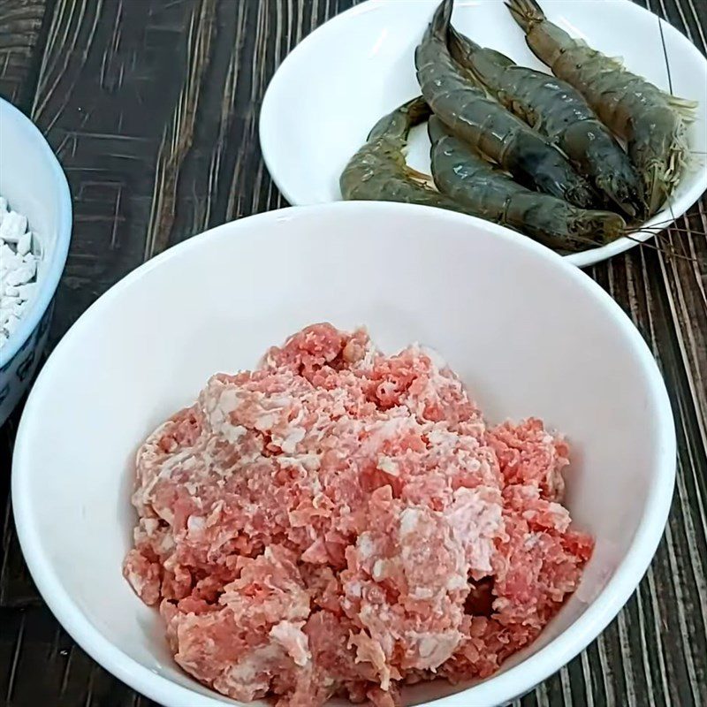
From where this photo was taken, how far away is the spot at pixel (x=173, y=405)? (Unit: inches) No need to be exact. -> From the lens, the spot at pixel (x=173, y=405) is about 21 inches away.
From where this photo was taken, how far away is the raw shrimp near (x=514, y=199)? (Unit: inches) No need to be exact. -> From the lens, the raw shrimp near (x=514, y=199) is about 25 inches away.
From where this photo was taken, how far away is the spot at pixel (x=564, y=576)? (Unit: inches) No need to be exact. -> From the lens, the spot at pixel (x=564, y=576) is about 18 inches away.
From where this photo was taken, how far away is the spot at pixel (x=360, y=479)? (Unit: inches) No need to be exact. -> From the lens, the spot at pixel (x=360, y=479) is about 18 inches away.
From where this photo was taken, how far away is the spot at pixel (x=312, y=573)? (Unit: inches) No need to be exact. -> From the lens, the spot at pixel (x=312, y=573) is about 18 inches away.
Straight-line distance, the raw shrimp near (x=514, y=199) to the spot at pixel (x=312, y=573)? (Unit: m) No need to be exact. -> Going straight from the raw shrimp near (x=514, y=199) to the spot at pixel (x=312, y=573) covers 0.24 metres.
